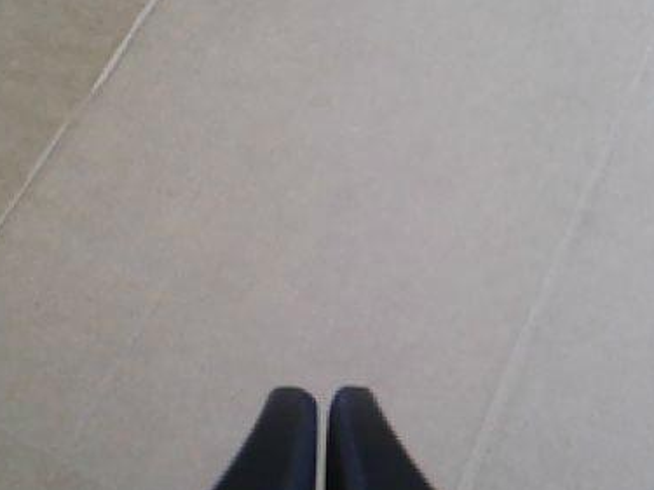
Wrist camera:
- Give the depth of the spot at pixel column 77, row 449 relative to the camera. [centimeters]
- 28.4 centimeters
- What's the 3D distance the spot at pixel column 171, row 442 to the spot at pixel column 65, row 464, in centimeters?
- 3.6 centimeters
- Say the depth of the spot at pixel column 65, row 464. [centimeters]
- 28.2 centimeters
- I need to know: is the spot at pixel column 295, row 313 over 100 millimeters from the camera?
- yes
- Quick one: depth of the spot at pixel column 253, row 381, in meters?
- 0.286 meters
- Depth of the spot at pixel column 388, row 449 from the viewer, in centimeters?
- 10.0 centimeters
